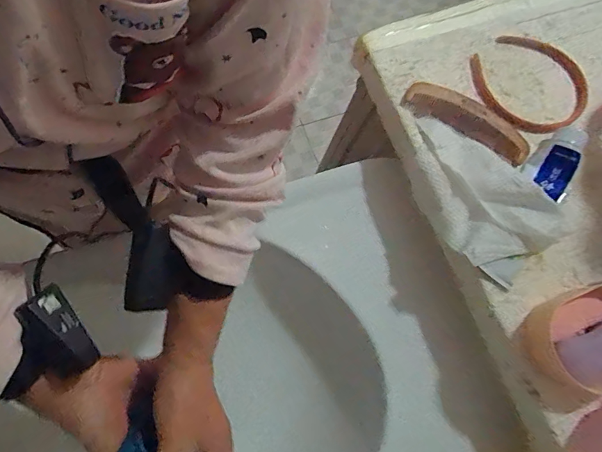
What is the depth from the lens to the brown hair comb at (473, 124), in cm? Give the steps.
Edges: (406, 90), (529, 154)
Actual size across the view ≈ 16.7 cm
Size in the image = sqrt((529 - 406)^2 + (154 - 90)^2) = 139 px
Focal length ≈ 400 px
Distance = focal length * actual size / size in the image = 400 * 16.7 / 139 = 48.1 cm
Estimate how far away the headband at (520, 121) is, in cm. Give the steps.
Edges: (472, 82), (587, 82)
Actual size across the view ≈ 14.5 cm
Size in the image = 587 - 472 = 115 px
Distance = focal length * actual size / size in the image = 400 * 14.5 / 115 = 50.4 cm
